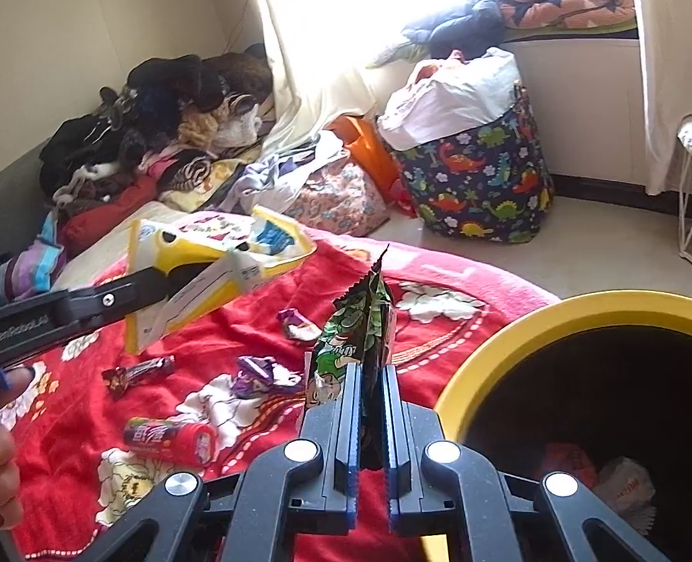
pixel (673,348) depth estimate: 21 cm
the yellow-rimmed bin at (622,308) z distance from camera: 23 cm
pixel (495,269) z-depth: 38 cm
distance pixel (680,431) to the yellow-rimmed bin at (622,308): 13 cm
